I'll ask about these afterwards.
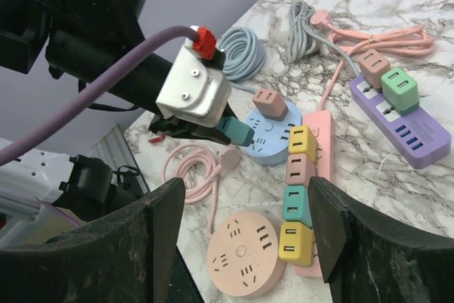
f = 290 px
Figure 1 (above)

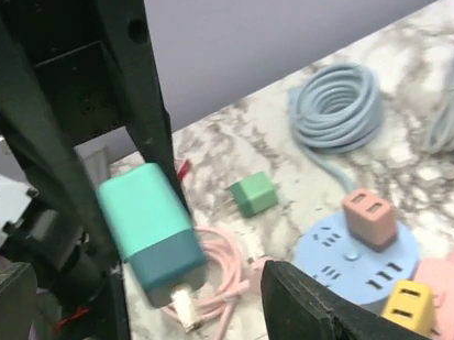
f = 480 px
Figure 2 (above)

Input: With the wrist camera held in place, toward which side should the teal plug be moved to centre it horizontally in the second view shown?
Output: right
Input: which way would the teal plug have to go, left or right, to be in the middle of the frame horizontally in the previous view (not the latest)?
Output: left
